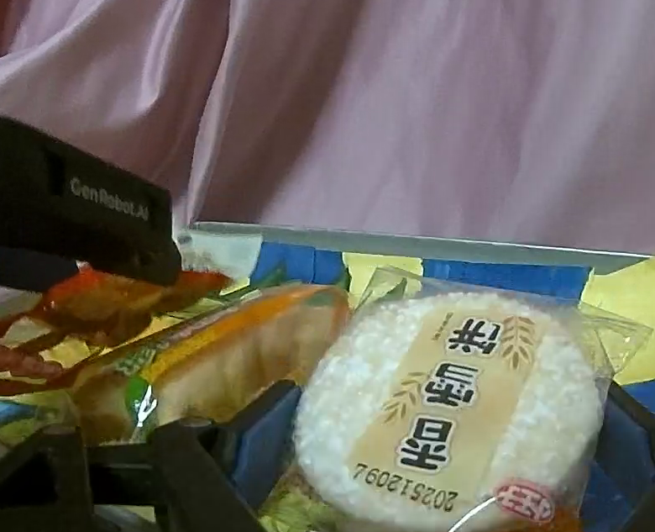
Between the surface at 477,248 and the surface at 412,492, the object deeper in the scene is the surface at 477,248.
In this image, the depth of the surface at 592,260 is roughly 31 centimetres.
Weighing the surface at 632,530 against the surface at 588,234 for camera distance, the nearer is the surface at 632,530.
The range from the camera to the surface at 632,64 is 35 centimetres.
